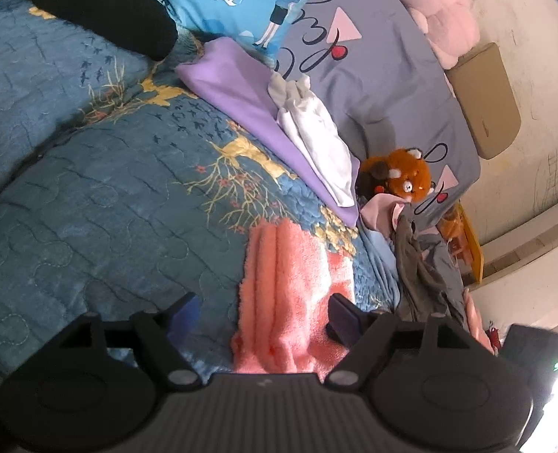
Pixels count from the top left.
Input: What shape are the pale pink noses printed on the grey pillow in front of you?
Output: They are triangular.
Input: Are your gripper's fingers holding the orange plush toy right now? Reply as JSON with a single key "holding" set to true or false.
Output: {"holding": false}
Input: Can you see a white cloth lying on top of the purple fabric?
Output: Yes, a white cloth is lying on the purple fabric.
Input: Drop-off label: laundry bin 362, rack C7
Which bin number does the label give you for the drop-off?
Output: Laundry bin 362
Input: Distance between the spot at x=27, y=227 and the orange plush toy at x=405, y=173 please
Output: 72.9 centimeters
